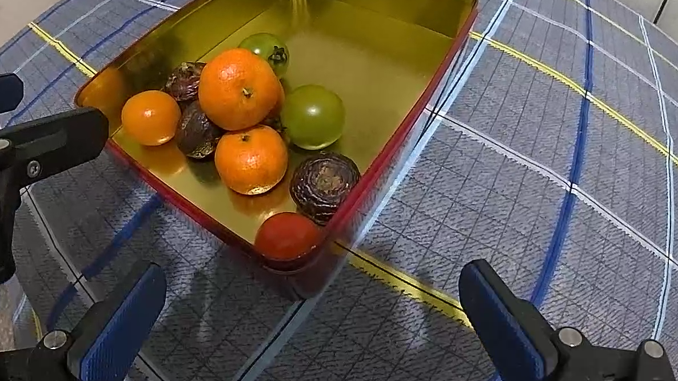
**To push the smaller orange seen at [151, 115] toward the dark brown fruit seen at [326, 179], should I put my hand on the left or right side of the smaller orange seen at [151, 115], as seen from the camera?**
left

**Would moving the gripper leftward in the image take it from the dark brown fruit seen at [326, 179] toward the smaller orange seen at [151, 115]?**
yes

